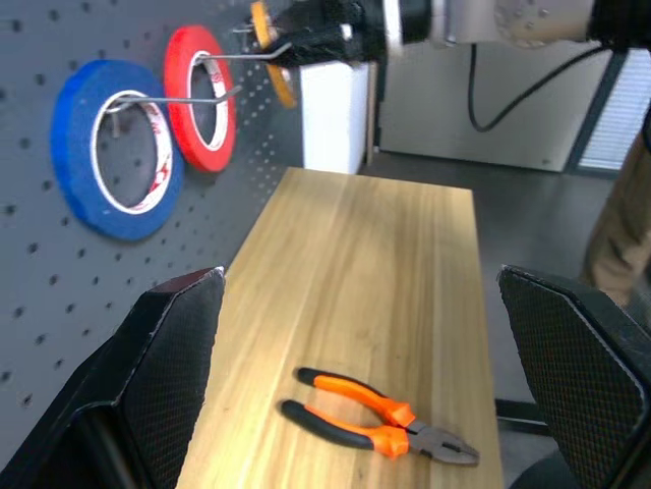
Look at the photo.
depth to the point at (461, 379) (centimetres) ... 35.4
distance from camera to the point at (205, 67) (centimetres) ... 34.1
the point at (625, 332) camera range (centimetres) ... 6.4
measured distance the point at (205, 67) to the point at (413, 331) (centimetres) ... 30.8
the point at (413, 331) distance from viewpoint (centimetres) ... 39.6
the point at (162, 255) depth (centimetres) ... 32.5
